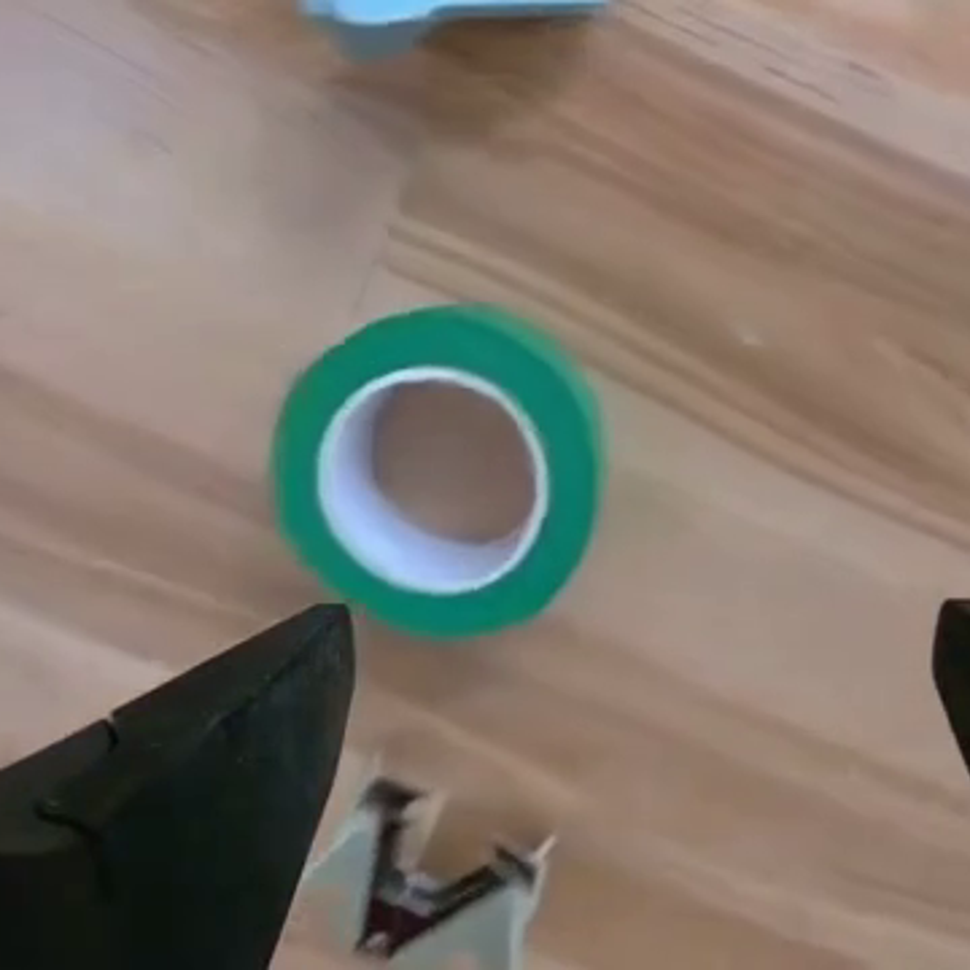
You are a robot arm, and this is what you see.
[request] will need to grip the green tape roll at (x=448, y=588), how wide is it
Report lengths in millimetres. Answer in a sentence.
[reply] Edge to edge, the green tape roll at (x=448, y=588) spans 61 mm.
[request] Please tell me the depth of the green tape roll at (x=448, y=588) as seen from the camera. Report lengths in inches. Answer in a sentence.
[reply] Relative to the camera, the green tape roll at (x=448, y=588) sits at a depth of 6.5 in.
